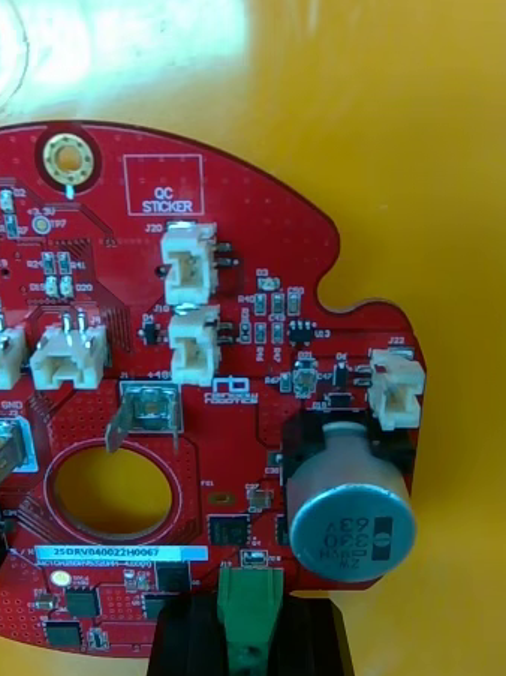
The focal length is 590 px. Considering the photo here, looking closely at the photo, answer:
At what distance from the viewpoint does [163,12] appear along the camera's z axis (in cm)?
8.2

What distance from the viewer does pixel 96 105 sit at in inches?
3.36

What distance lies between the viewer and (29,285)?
0.082 metres

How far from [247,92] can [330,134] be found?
13 millimetres

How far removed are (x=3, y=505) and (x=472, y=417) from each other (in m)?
0.078

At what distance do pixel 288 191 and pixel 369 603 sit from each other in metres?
0.077

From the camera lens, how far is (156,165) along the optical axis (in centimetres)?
7.7

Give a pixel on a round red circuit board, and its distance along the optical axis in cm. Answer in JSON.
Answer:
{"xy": [162, 415], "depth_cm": 8.9}

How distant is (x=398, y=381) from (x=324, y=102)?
4.1cm

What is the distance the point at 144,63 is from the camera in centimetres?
8.4

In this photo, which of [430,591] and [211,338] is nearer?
[211,338]

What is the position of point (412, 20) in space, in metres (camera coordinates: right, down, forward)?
(0.022, -0.044, 0.081)

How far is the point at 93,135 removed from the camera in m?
0.076

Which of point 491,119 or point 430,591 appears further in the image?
point 430,591

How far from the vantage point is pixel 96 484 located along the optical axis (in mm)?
97

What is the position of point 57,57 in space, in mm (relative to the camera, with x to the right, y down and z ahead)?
(-28, -40, 84)

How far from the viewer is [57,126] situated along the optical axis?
7.5cm
